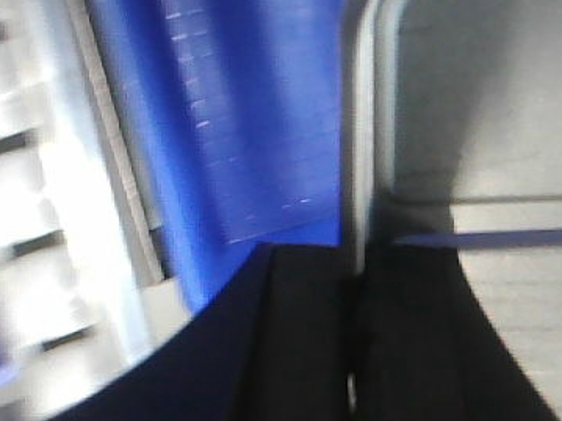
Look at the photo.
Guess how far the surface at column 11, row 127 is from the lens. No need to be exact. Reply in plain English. The range from the camera to the surface at column 11, row 127 is 26 cm.
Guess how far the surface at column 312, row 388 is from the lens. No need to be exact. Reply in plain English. The range from the camera to the surface at column 312, row 388 is 8 cm.
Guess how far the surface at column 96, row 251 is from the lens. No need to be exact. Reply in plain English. The range from the camera to the surface at column 96, row 251 is 26 cm.
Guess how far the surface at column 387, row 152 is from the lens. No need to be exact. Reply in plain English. The range from the camera to the surface at column 387, row 152 is 12 cm.
